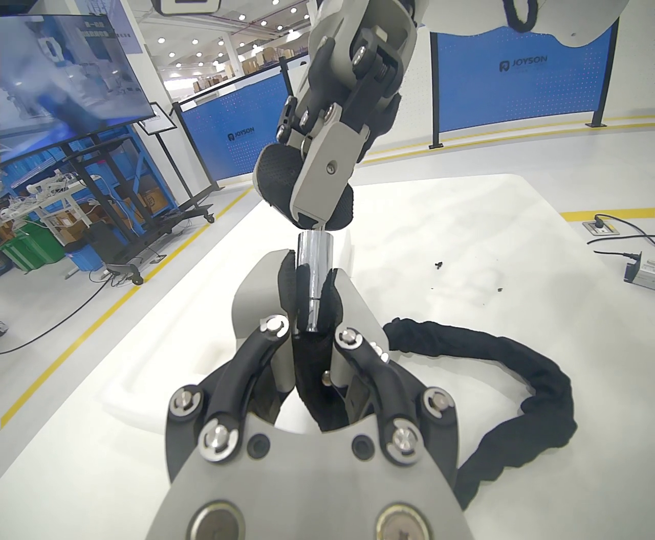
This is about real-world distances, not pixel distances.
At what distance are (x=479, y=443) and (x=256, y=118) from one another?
11.106 ft

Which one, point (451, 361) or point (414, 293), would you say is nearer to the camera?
point (451, 361)

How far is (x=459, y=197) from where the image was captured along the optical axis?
44.9cm

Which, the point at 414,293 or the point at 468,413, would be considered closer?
the point at 468,413

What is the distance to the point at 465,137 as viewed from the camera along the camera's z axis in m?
2.372

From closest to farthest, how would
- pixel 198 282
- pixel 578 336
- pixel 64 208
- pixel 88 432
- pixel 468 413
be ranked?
pixel 468 413, pixel 578 336, pixel 88 432, pixel 198 282, pixel 64 208

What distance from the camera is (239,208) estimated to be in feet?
8.611

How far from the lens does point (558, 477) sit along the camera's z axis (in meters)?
0.135

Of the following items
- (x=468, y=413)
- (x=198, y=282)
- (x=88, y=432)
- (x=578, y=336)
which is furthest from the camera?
(x=198, y=282)

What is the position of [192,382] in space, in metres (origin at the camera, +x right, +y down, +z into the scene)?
(-0.109, 0.097, 0.217)

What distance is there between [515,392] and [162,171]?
349.9 centimetres

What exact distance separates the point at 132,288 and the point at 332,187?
218.2cm

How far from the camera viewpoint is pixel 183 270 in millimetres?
1805

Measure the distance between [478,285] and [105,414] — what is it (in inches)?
16.94

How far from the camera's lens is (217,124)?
2979 mm

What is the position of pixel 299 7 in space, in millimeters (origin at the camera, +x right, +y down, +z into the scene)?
(-221, -4317, 3652)

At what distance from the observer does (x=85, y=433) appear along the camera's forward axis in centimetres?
22.6

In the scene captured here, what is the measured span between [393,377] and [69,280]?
11.029 ft

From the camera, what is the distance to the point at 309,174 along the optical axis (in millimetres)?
109

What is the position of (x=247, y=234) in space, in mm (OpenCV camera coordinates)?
(-138, -84, 511)

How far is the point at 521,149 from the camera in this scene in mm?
1975

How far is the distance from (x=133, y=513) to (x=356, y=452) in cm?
22.6
